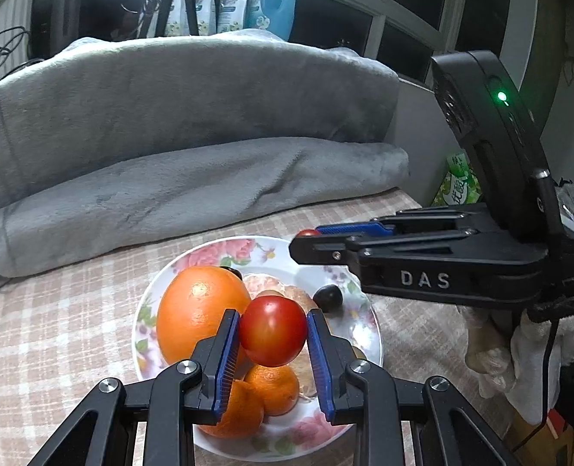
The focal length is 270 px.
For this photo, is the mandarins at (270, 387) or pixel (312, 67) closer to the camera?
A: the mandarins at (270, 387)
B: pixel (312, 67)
A
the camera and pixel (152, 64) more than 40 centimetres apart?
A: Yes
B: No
B
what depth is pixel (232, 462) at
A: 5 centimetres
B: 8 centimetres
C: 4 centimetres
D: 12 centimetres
D
